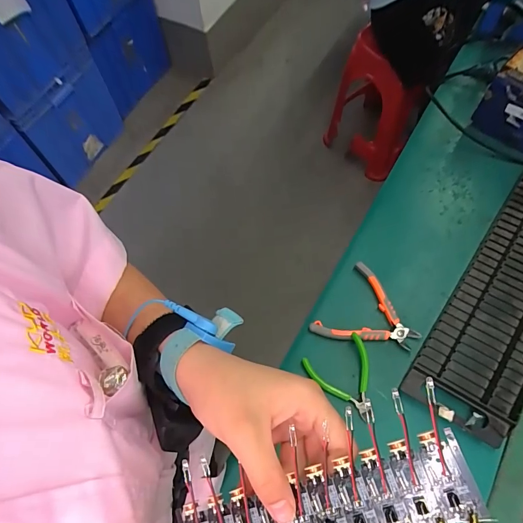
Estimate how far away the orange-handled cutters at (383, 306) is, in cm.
53.9
